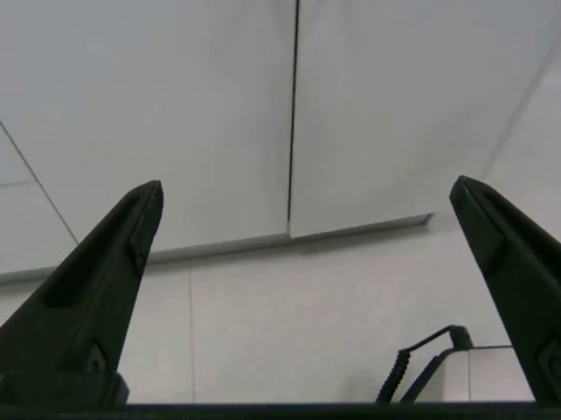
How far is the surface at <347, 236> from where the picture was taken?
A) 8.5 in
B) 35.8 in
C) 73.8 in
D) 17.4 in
B)
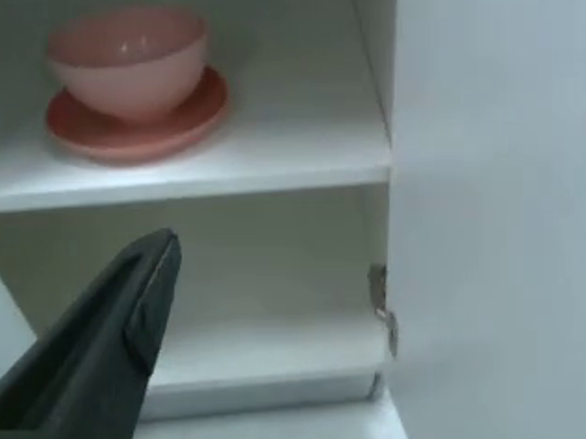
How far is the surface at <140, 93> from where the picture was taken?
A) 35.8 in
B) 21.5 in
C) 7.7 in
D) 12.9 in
B)
